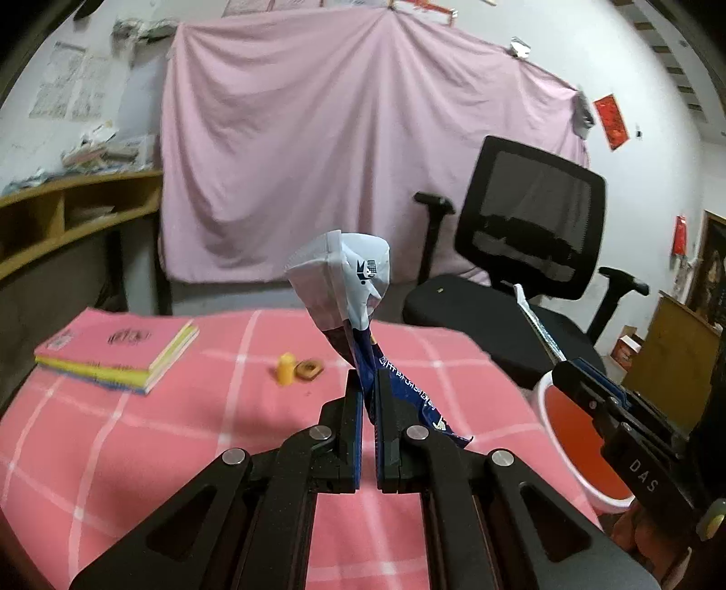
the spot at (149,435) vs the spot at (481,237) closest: The spot at (149,435)
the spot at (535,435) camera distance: 0.226 m
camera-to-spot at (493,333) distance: 0.502 m
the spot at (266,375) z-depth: 0.252 m
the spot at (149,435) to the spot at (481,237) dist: 0.899 m
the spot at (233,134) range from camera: 0.767 m
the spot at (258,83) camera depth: 0.695 m
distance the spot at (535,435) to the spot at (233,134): 1.122 m
